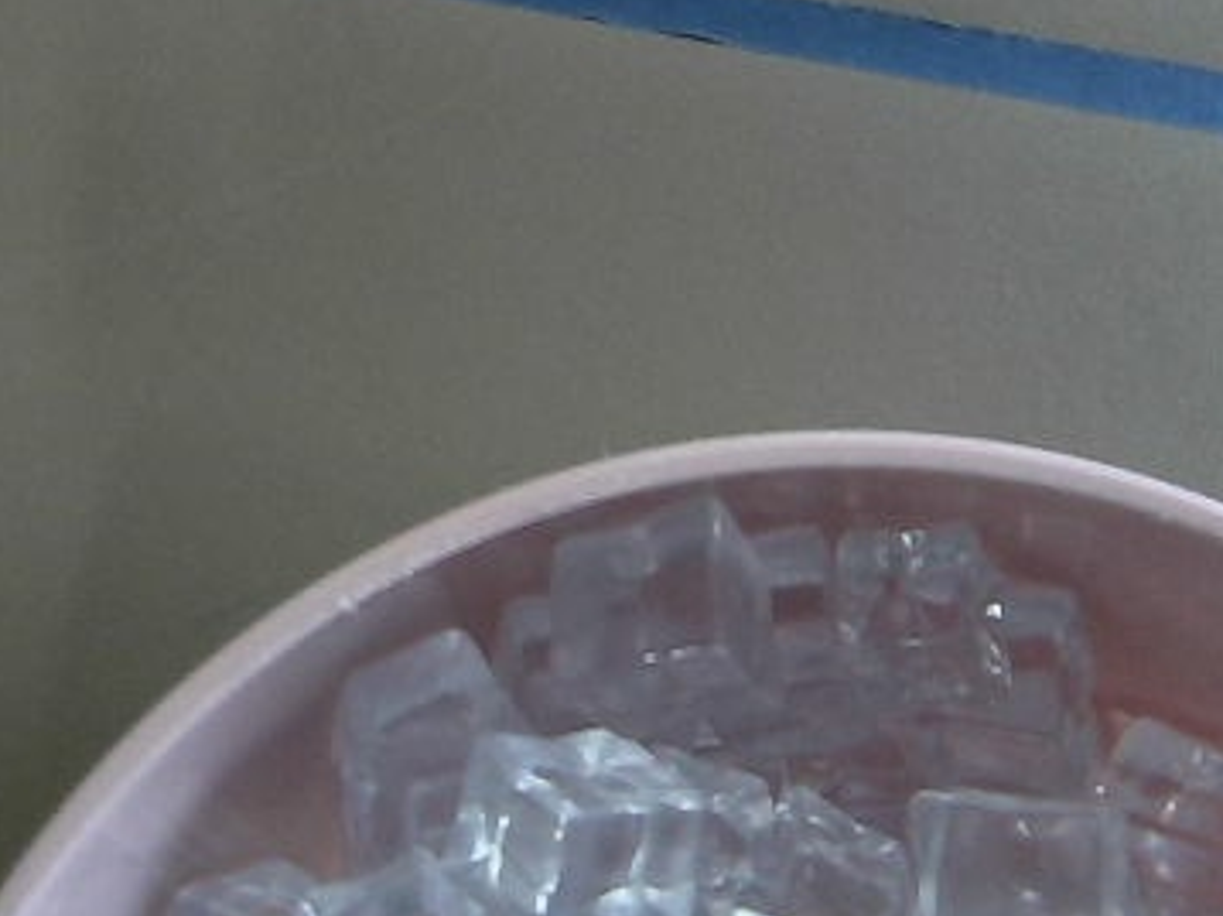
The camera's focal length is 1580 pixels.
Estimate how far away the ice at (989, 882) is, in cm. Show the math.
True span ≈ 2.6 cm
Endpoints: (917, 876), (1122, 894)
Apparent span = √((1122 − 917)² + (894 − 876)²) = 206 px
Distance = focal length × true span / apparent span = 1580 × 2.6 / 206 = 19.9 cm
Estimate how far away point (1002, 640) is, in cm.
21.0
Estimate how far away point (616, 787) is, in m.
0.201
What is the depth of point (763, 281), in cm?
25.6
